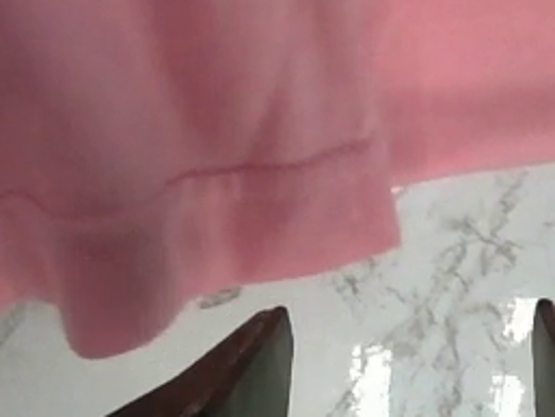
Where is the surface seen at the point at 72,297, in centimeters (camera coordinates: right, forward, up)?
(-3.5, 15.6, -1.6)

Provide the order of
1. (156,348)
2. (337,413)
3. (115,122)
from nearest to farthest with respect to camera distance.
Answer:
(115,122), (156,348), (337,413)

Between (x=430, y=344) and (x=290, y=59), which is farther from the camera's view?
(x=430, y=344)

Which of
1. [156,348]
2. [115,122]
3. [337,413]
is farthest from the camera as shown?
[337,413]

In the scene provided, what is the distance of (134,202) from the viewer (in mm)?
155

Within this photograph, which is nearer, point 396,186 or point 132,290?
point 132,290

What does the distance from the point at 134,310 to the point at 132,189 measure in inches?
0.84

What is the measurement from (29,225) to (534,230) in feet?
0.462

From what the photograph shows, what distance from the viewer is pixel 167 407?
9.9cm

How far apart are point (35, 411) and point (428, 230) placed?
0.101m

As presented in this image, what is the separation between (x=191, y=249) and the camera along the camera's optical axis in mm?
168

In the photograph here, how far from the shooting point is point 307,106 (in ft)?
0.558

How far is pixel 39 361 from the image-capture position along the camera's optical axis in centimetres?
17.8

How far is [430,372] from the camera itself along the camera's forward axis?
237 millimetres

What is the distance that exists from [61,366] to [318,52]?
82 millimetres

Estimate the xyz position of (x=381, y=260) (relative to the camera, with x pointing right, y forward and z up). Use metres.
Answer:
(0.026, 0.212, -0.013)

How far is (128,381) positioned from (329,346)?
5.1cm

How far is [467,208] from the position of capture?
22.1cm

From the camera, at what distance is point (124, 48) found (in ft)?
0.512

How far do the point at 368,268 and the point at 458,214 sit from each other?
1.16 inches

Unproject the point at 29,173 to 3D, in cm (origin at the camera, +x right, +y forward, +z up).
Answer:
(-4.2, 15.5, 0.6)

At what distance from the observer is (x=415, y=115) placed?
0.201 meters

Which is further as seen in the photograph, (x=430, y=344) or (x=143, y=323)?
(x=430, y=344)
